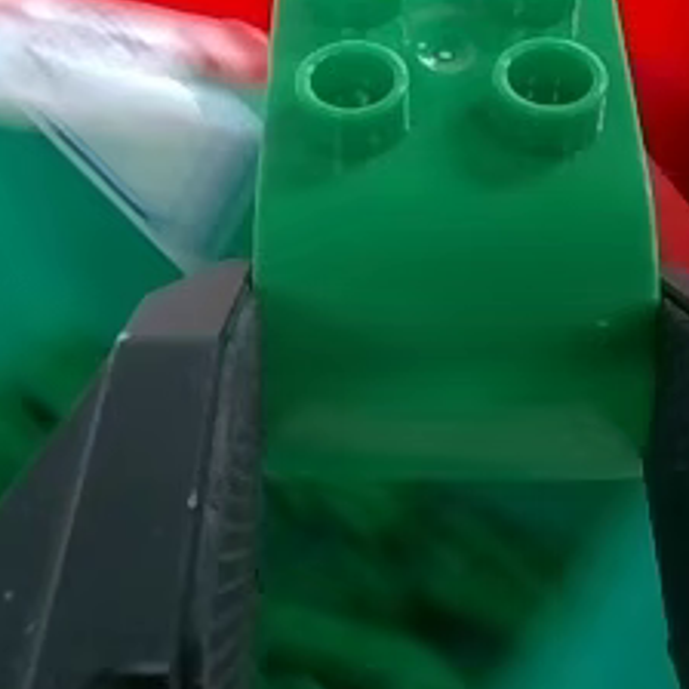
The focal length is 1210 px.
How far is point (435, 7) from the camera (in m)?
0.109
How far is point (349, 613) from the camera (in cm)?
17.9
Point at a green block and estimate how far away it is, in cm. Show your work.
Position in the image: (459, 262)
Opposite edges: (259, 198), (647, 198)
Size in the image = 647 - 259 = 388 px
Physical size ~ 3.1 cm
Distance from the camera = focal length * physical size / size in the image = 1210 * 3.1 / 388 = 9.7 cm
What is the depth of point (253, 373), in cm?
9.2
